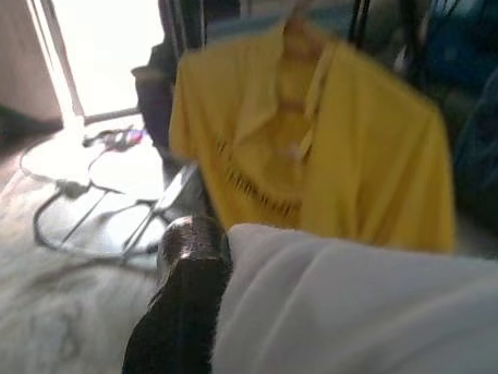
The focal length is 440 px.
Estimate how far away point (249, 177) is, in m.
0.62
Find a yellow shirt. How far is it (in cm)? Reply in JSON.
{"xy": [352, 167], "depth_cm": 56.7}
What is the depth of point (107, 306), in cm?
126.3
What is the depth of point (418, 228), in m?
0.55
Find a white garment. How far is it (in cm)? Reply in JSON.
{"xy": [366, 361], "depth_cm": 5.9}
